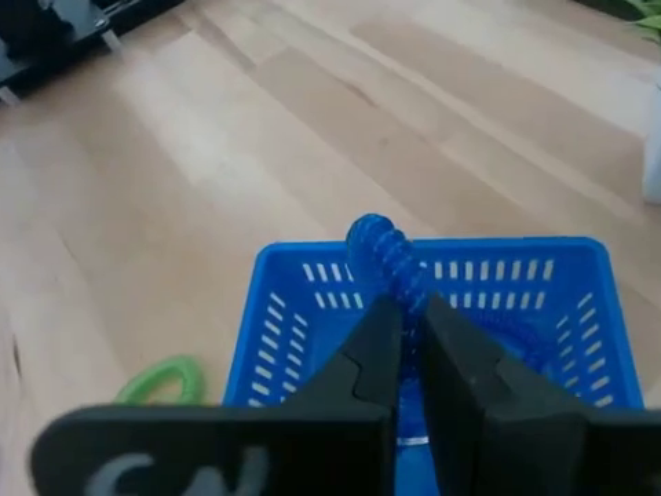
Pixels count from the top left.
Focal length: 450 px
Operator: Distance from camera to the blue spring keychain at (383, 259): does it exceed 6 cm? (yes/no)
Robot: yes
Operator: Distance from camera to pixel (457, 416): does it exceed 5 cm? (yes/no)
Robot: yes
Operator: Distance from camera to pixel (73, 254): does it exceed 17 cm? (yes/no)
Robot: yes
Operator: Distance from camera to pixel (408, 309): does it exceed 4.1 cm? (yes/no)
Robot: yes
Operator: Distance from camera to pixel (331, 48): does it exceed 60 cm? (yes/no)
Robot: no
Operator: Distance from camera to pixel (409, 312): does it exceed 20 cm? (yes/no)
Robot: no
